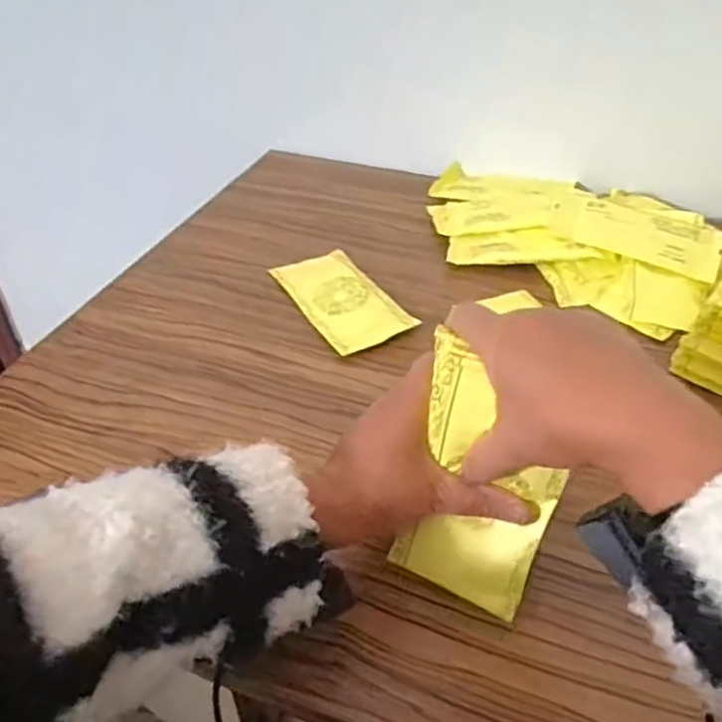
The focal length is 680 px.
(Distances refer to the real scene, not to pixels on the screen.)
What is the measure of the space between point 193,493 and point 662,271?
0.551 meters

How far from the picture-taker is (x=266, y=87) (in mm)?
1042

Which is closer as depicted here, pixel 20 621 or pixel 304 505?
pixel 20 621

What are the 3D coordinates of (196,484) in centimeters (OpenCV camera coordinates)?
(-8.3, 6.2, 34.3)

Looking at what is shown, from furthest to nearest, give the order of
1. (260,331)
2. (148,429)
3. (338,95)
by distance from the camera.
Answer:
(338,95) > (260,331) > (148,429)

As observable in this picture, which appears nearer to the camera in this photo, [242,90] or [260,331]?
[260,331]

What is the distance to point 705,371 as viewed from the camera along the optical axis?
585 mm

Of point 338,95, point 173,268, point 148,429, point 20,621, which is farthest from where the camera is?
point 338,95

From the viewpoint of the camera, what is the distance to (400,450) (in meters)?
0.403

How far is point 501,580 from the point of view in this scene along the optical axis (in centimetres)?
42.1

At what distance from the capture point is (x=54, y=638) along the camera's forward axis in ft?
0.935

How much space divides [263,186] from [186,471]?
58.7 centimetres

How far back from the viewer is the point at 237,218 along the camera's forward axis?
82.2 cm

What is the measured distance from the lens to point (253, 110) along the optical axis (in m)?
1.039

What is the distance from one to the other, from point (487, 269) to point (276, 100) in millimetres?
515

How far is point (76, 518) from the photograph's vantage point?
0.315 metres

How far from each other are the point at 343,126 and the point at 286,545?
93.2cm

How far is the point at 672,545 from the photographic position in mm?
266

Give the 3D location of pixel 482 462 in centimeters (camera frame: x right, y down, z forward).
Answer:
(6.7, 5.6, 37.4)

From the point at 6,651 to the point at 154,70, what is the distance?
2.576 feet

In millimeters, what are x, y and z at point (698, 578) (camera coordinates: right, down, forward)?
(127, 81, 256)

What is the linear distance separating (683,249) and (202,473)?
1.901 feet
